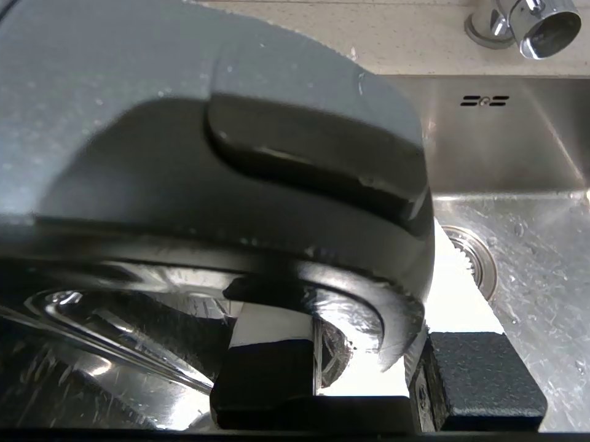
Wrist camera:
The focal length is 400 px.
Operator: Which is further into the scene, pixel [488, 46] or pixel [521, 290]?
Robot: pixel [521, 290]
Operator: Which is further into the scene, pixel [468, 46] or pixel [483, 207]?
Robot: pixel [483, 207]
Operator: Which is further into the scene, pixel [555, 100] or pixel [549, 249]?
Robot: pixel [549, 249]
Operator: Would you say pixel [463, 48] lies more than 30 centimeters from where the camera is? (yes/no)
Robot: Yes.
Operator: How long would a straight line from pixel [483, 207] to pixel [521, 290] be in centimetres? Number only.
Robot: 12.1
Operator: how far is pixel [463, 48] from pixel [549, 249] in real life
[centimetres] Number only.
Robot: 30.5
